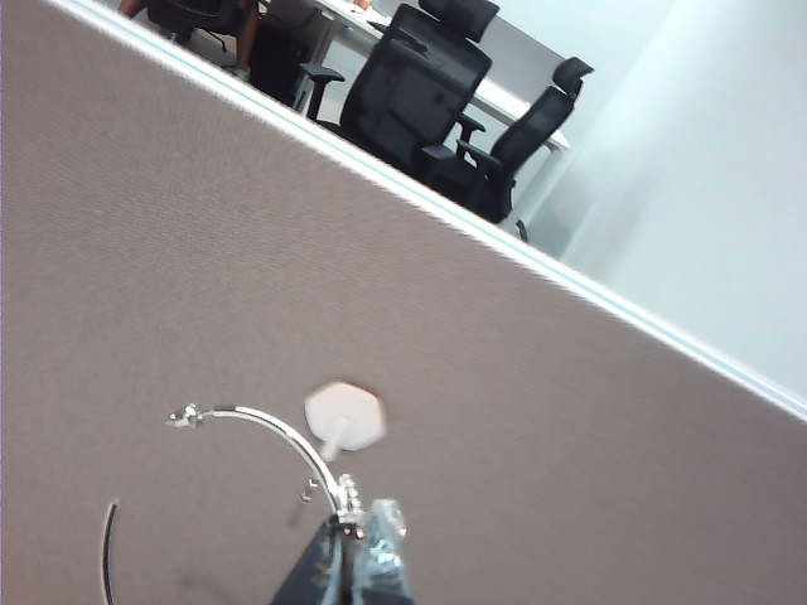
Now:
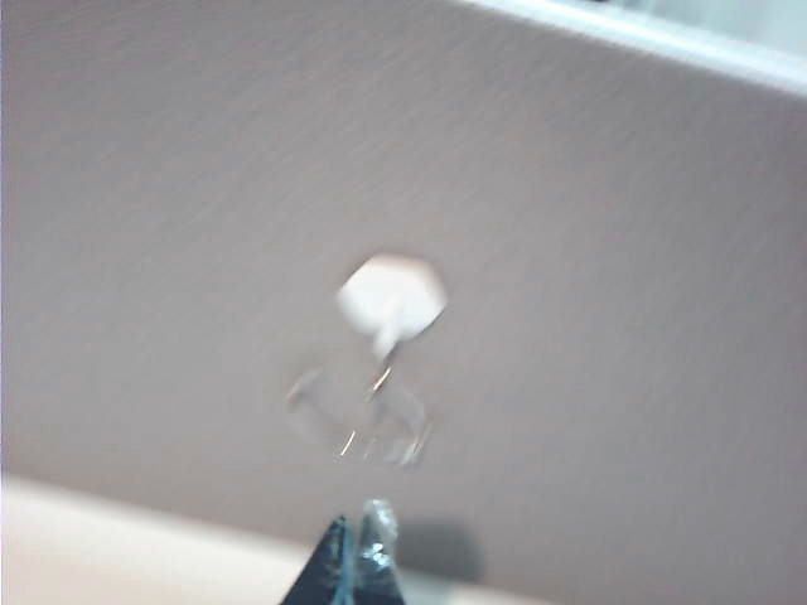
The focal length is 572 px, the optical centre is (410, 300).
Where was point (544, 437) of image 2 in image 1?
[430, 556]
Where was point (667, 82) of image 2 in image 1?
[570, 315]
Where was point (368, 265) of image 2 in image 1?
[330, 388]
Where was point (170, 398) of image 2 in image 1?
[99, 468]
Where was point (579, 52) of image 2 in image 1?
[521, 284]
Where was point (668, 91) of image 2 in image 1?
[570, 320]
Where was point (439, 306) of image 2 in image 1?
[379, 430]
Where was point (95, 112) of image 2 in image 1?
[162, 230]
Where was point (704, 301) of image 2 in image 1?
[570, 463]
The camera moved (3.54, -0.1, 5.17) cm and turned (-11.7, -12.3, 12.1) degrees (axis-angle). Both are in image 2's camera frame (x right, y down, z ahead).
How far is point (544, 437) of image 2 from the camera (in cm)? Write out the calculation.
Same point in image 1: (430, 556)
Lens distortion: small
With the camera's turn undone = (430, 556) rotated by (11.7, 12.3, -12.1) degrees = (590, 411)
Shift in x = 590 − 544 = 46 px
Pixels from centre = 590 − 410 = 180 px
Depth = (focal length × move right − pixels from centre × move ahead) / shift = (572 × 3.54 − 180 × 5.17) / 46 = (2024.88 − 930.6) / 46 = 1094.28 / 46 = 23.8 cm
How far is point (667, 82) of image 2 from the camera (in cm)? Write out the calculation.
Same point in image 1: (570, 315)
Lens distortion: small
With the camera's turn undone = (570, 315) rotated by (11.7, 12.3, -12.1) degrees = (705, 141)
Shift in y = 141 − 82 = 59 px
Pixels from centre = 141 − 300 = -159 px
Depth = (focal length × move down − pixels from centre × move ahead) / shift = (572 × (-0.1) − (-159) × 5.17) / 59 = (-57.2 − (-822.03)) / 59 = 764.83 / 59 = 13.0 cm
